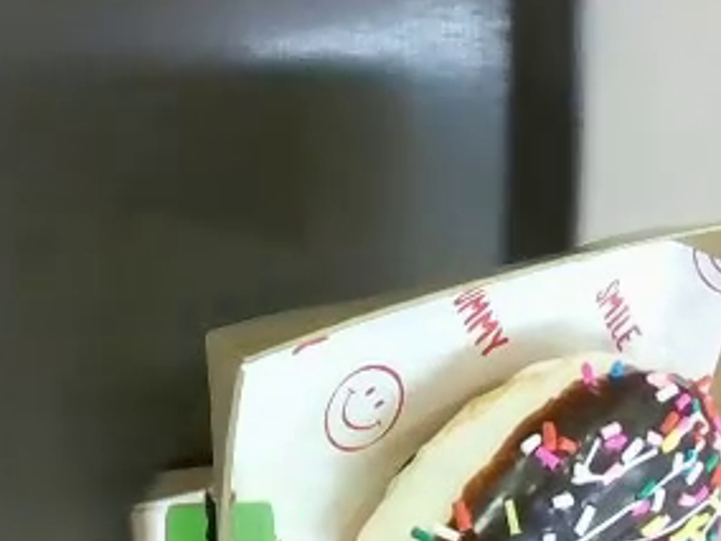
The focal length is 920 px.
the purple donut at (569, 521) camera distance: 6.2 in
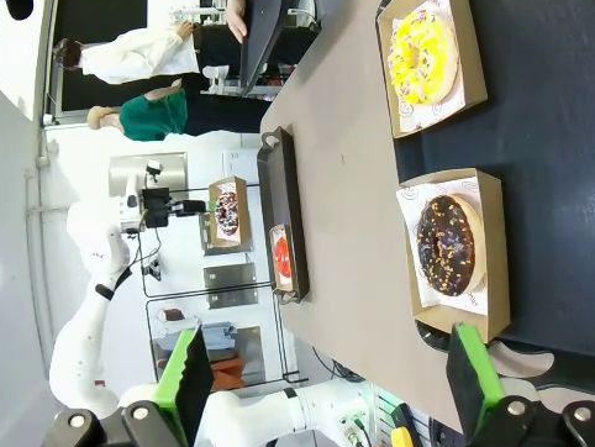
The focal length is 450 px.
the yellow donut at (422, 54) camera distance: 15.3 in
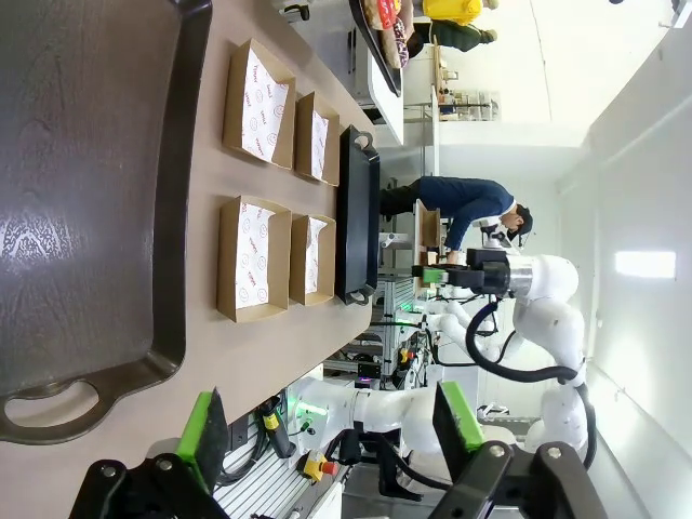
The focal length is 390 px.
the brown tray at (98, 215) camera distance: 10.4 in
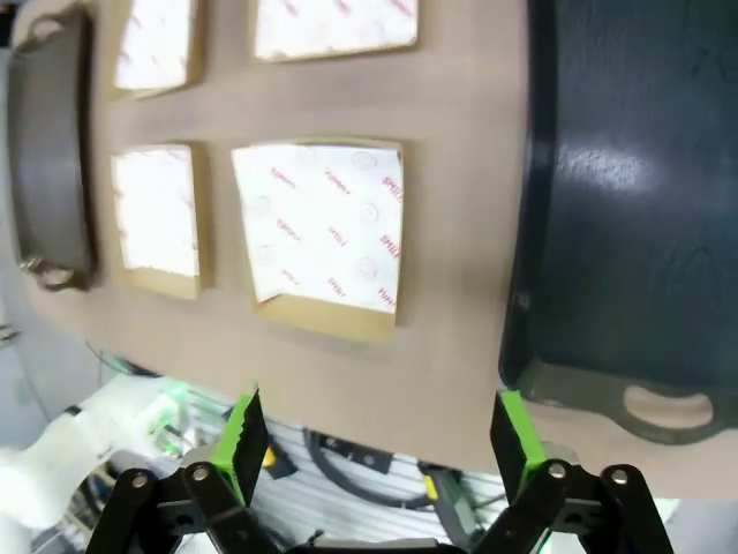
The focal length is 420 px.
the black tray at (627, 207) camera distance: 9.2 in
